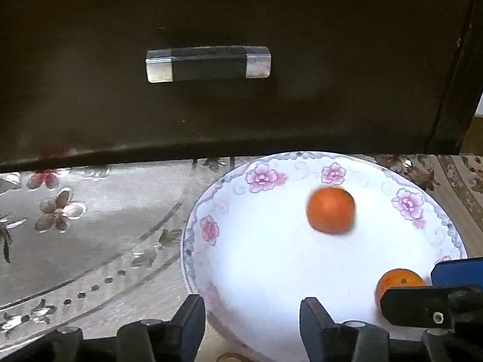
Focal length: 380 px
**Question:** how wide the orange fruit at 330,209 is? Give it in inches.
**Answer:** I'd say 1.3 inches.

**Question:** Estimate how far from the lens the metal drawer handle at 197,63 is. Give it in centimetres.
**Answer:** I'd estimate 25.0 centimetres.

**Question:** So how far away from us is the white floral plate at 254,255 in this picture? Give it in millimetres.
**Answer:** Maybe 246 millimetres.

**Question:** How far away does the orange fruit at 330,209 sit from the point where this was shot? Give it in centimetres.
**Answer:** It's about 25.1 centimetres away.

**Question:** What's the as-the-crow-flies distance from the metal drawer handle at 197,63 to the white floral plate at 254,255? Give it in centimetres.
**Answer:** The distance is about 13.8 centimetres.

